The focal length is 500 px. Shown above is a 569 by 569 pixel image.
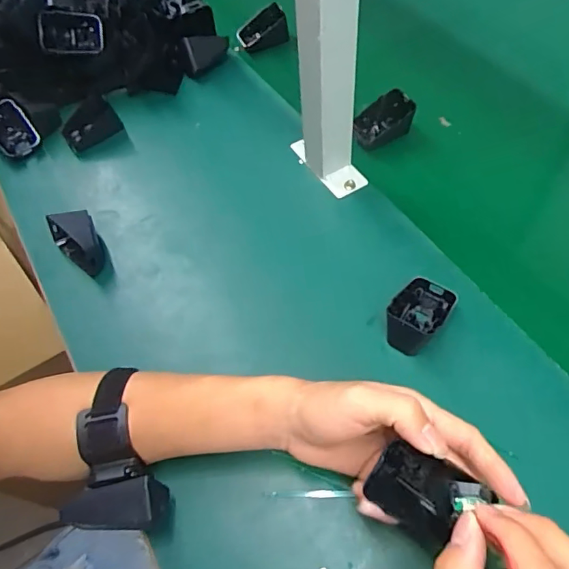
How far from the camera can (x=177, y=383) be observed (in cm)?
36.4

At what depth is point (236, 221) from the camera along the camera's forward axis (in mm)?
545

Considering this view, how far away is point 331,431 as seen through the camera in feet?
1.025

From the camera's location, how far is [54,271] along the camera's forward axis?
1.623 feet

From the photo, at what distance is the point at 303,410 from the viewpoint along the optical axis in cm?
32.1

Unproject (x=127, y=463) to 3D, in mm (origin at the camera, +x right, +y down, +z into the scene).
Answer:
(-112, 128, 355)

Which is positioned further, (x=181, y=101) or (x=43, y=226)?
(x=181, y=101)

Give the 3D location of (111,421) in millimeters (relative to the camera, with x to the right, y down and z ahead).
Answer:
(-121, 95, 347)

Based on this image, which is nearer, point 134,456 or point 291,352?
point 134,456

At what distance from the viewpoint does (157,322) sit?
1.547 ft

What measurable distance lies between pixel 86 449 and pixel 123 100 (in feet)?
1.492

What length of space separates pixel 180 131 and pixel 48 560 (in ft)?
1.652

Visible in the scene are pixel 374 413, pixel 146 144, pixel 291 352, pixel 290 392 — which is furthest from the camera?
pixel 146 144

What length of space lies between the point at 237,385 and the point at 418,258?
23.8 cm

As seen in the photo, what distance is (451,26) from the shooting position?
0.734 metres

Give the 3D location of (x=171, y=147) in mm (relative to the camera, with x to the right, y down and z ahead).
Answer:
(-136, -165, 597)

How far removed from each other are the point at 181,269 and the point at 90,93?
0.937 ft

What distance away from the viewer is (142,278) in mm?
487

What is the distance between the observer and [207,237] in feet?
1.740

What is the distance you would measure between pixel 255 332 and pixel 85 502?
0.664 ft

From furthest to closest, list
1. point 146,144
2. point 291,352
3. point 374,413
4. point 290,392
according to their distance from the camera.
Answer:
point 146,144, point 291,352, point 290,392, point 374,413

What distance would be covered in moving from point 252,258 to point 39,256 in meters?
0.211

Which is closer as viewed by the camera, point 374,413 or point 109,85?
point 374,413
